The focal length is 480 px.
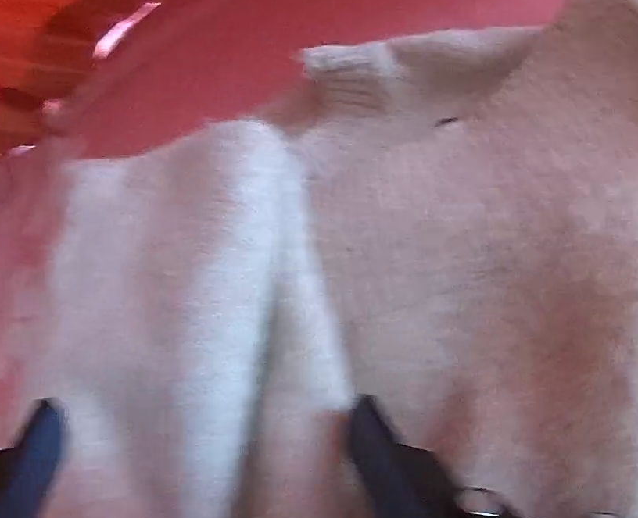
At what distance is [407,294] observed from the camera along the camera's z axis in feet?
0.473

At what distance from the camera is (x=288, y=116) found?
214 mm

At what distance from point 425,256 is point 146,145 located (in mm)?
235

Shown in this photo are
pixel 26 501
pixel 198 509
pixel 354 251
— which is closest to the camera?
pixel 26 501

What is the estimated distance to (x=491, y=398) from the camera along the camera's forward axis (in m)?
0.120

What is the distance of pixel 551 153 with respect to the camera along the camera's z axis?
0.133 m

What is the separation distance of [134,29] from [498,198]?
35.7 cm

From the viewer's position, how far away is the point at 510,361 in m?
0.122

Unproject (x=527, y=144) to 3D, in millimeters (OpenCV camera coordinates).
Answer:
(66, -35, 138)

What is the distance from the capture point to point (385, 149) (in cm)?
16.9

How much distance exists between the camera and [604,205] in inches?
4.67

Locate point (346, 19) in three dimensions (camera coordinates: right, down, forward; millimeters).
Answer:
(21, -129, 239)

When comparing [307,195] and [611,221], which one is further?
[307,195]

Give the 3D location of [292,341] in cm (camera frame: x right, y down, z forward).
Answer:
(-0.7, 2.3, 13.6)

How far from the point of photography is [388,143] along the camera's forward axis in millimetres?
169

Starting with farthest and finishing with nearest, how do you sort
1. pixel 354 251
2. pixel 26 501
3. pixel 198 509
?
1. pixel 354 251
2. pixel 198 509
3. pixel 26 501

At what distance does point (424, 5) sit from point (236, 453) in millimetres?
213

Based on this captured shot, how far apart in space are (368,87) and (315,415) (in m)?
0.120

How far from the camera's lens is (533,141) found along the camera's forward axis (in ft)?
0.451

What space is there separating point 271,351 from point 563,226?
9.2 cm

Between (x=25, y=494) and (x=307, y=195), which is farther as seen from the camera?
(x=307, y=195)

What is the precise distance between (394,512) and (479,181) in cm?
10.0

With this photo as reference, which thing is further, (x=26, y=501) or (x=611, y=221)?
(x=611, y=221)
